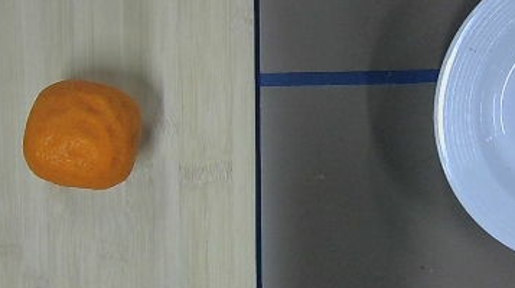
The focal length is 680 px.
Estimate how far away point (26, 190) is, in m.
0.494
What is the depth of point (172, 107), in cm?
49.2
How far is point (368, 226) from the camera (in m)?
0.515
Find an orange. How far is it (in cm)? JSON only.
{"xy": [82, 134], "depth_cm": 42.6}
